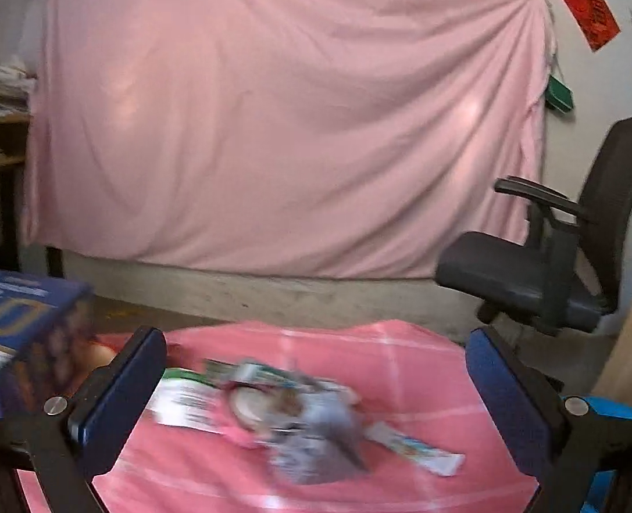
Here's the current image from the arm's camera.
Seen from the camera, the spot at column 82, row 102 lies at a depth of 37.8 in.
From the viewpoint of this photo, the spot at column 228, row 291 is 50.9 in away.
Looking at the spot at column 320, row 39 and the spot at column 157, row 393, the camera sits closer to the spot at column 157, row 393.
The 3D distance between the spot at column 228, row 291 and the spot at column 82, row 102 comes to 34.9 in.
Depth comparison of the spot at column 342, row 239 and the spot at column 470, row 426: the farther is the spot at column 342, row 239.
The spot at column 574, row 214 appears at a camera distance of 20.7 in.
